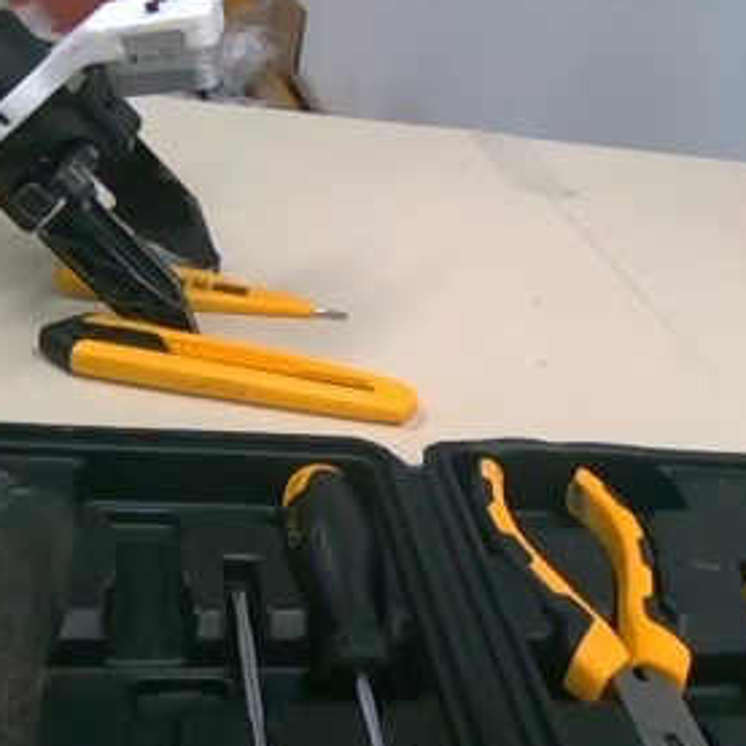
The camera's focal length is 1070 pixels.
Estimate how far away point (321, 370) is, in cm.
40.9
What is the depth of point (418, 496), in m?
0.322
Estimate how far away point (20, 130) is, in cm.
39.5
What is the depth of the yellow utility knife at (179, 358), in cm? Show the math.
True size ≈ 14.1 cm
Edge pixels: (42, 335), (416, 400)
Size in pixels = sqrt((416 - 42)^2 + (400 - 335)^2) = 380 px
Distance = focal length * true size / size in pixels = 1070 * 14.1 / 380 = 39.7 cm
